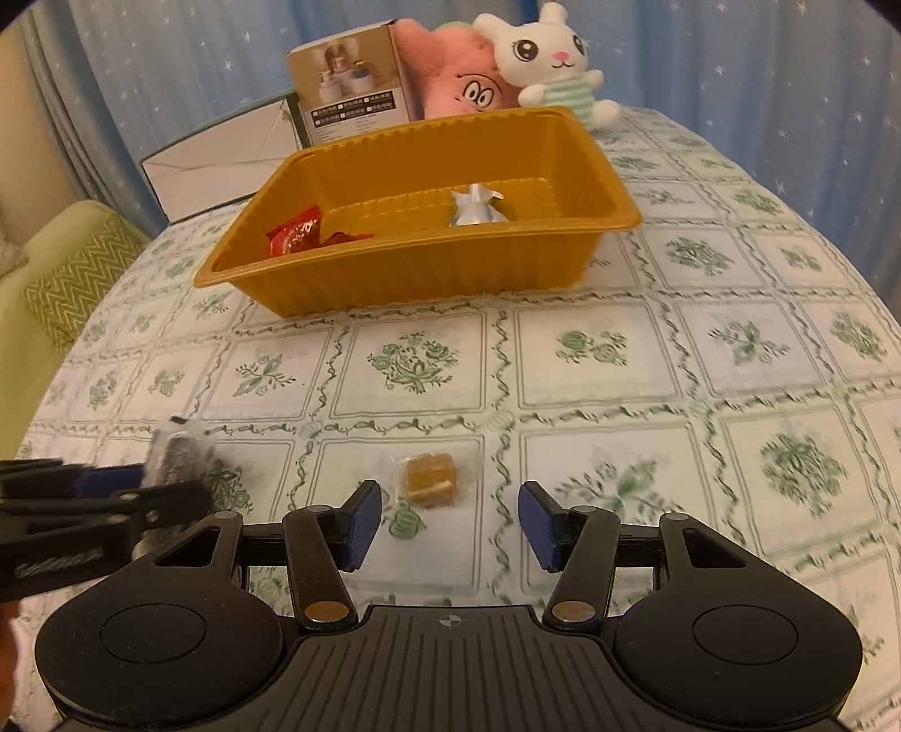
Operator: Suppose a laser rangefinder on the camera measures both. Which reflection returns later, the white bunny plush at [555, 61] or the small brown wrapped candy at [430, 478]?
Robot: the white bunny plush
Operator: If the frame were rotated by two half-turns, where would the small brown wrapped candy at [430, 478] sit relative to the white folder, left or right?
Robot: right
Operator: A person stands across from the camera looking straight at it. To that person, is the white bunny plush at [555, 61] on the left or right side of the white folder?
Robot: left
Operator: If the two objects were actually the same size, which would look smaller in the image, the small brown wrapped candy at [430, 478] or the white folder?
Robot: the white folder
